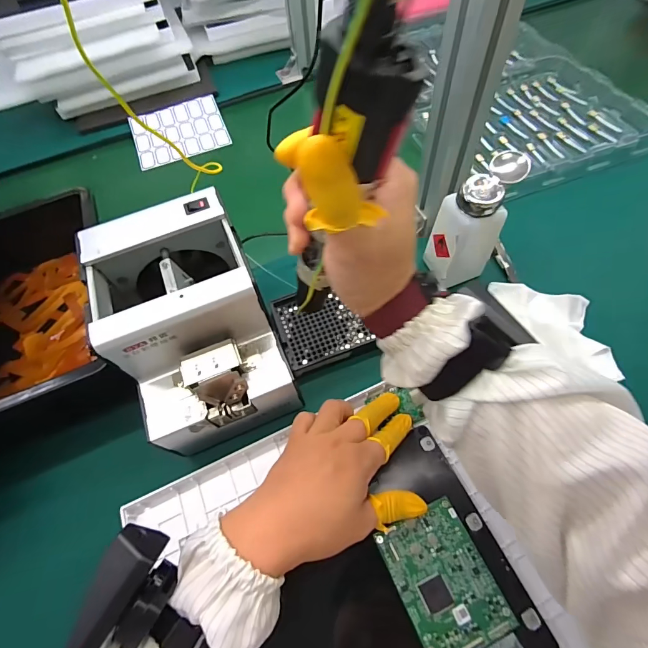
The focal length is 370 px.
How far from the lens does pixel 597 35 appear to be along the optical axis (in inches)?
36.40

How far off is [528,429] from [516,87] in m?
0.664

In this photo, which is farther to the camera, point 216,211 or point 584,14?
point 584,14

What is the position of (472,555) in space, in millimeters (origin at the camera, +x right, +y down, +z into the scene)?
(118, 184, 295)

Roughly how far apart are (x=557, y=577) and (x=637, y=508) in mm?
63

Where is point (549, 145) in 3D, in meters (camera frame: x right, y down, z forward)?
(0.335, -0.266, 0.552)

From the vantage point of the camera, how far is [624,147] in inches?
19.83

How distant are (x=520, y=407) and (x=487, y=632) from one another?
0.184m

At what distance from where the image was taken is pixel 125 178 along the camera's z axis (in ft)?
2.255

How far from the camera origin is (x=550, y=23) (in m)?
1.008

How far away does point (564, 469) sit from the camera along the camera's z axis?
202mm

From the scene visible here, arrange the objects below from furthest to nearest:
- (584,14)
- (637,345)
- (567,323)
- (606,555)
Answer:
(584,14), (637,345), (567,323), (606,555)

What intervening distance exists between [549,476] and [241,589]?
0.190 meters

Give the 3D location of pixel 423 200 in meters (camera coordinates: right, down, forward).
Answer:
(0.121, -0.149, 0.450)

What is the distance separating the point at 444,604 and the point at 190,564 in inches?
7.56

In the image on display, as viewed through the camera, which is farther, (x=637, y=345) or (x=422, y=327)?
(x=637, y=345)

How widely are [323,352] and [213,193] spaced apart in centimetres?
18.9

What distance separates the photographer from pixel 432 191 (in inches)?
16.57

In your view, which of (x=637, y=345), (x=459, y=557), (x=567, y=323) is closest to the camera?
(x=459, y=557)

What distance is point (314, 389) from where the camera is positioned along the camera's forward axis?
0.391 meters

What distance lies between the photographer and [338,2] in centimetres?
76.2

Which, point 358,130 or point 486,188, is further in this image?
point 486,188

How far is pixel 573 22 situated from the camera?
0.965 metres
